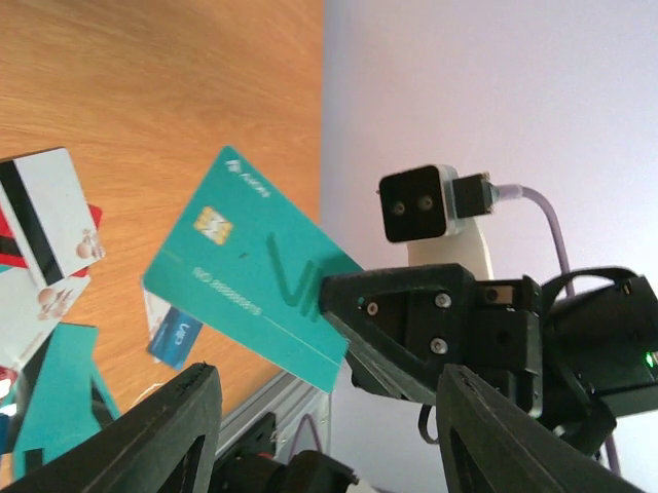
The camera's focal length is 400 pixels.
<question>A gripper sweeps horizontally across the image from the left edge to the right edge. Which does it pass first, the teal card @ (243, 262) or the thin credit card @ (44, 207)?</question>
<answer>the thin credit card</answer>
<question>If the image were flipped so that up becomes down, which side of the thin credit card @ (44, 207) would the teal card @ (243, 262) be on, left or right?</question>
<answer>right</answer>
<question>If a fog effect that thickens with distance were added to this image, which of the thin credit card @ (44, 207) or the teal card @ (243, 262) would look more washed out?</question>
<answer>the thin credit card</answer>
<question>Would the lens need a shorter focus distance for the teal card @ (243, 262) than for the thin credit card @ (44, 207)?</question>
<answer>yes</answer>
